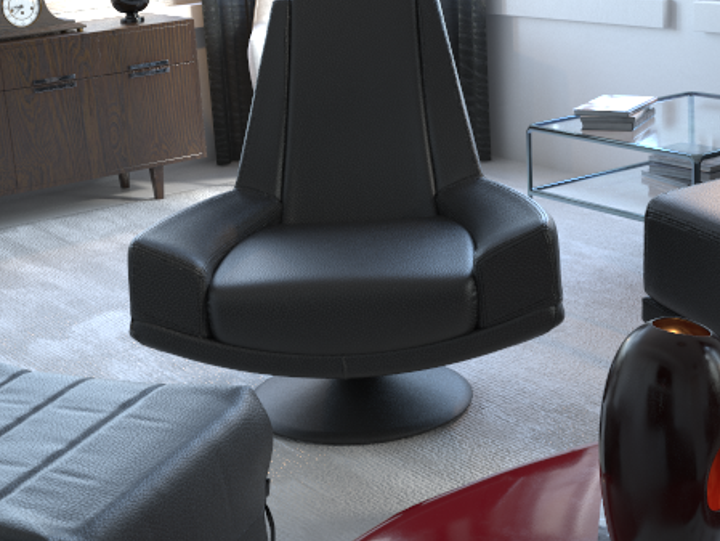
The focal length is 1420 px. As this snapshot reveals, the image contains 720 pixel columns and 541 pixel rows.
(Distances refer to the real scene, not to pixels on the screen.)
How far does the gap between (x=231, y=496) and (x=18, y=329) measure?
1763mm

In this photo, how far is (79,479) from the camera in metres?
1.83

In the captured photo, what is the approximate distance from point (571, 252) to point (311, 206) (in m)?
1.09

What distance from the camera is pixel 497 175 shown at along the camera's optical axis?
4.97 meters

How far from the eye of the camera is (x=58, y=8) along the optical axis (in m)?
5.06

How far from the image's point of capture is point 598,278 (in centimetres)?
375

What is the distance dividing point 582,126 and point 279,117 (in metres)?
0.85

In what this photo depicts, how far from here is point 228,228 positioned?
2.94 metres

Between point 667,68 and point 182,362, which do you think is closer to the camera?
point 182,362

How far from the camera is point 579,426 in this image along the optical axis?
2.83 m

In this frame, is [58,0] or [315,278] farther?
[58,0]

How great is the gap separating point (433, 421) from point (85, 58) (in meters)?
2.31

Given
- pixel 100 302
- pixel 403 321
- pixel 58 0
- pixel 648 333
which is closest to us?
pixel 648 333

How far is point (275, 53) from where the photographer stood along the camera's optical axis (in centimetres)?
318

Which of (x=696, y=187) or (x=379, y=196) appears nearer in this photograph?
(x=696, y=187)

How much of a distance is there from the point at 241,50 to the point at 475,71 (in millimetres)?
912

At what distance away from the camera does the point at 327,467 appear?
106 inches

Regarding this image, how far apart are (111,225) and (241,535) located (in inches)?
107

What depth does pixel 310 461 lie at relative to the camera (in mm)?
2724

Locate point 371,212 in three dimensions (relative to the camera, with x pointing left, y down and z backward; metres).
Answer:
(-0.02, -0.13, -3.14)

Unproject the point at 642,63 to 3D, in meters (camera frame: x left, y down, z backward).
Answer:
(-0.89, -0.65, -4.56)

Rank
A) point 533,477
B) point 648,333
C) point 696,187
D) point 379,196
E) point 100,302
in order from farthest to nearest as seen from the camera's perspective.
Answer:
point 100,302, point 379,196, point 696,187, point 533,477, point 648,333

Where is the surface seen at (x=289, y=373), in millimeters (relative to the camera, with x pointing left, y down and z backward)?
(135, 195, -2695)
